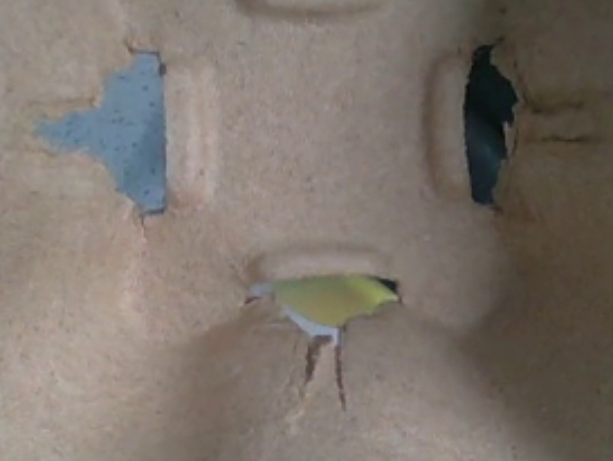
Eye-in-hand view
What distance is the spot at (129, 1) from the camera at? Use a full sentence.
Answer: The spot at (129, 1) is at a depth of 11.9 cm.
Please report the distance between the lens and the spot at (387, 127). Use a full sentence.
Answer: The spot at (387, 127) is at a depth of 12.9 cm.
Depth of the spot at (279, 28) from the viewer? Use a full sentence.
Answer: The spot at (279, 28) has a depth from the camera of 12.5 cm.
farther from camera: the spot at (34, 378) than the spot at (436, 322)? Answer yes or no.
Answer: No.
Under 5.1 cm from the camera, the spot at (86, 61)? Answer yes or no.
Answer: No.
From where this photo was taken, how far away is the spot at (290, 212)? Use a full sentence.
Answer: From where the picture was taken, the spot at (290, 212) is about 12.7 cm away.
